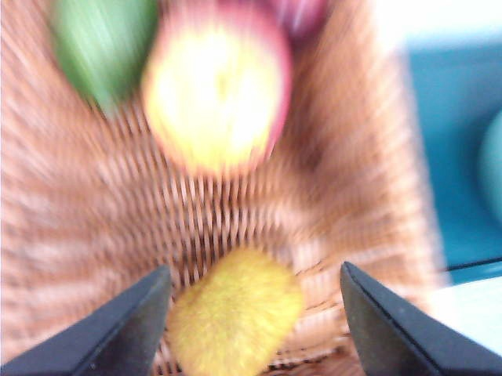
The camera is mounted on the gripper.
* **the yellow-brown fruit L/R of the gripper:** left
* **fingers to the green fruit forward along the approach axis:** 87 millimeters
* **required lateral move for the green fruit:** left
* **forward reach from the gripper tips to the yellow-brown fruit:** 26 millimeters
